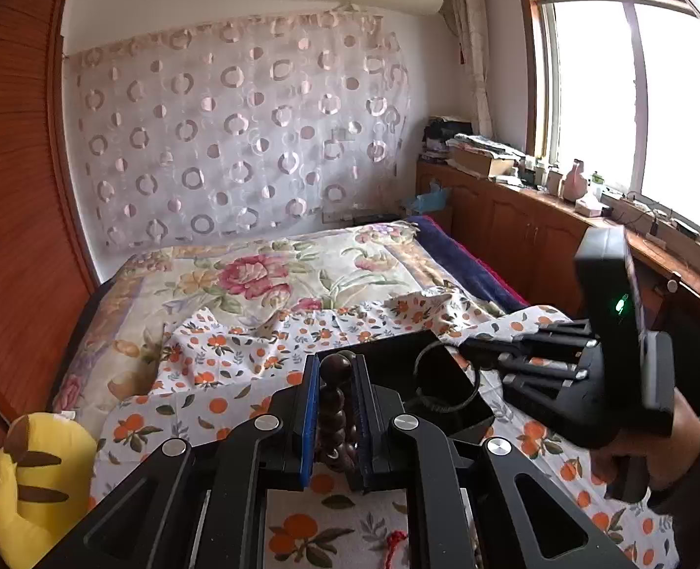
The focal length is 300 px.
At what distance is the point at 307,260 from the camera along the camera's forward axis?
1.164 m

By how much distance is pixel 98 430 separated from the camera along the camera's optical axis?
39.8cm

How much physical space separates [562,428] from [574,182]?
161.1 cm

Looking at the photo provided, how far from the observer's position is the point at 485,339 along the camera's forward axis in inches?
8.89

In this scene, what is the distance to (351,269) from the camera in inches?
43.58

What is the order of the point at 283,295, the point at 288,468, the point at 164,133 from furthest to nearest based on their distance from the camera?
the point at 164,133
the point at 283,295
the point at 288,468

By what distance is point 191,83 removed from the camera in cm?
136.7

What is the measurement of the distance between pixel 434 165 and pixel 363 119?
590mm

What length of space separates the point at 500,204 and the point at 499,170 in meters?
0.236

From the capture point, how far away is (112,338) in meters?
0.641

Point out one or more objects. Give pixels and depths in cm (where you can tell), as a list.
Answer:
- red string bracelet (395, 554)
- brown wooden bead bracelet (336, 407)
- orange-print cloth (218, 348): 65.3 cm
- bangle (445, 377)
- wooden cabinet (533, 235): 132.4 cm
- yellow plush toy (37, 476)

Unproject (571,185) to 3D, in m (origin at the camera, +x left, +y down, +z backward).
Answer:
(-1.168, -0.518, -1.208)

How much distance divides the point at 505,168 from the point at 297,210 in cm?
140.4

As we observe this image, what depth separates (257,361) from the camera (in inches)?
26.54

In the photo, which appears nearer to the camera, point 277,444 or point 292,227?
point 277,444

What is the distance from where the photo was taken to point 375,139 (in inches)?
76.56

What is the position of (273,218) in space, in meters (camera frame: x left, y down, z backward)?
(0.529, -0.461, -2.014)
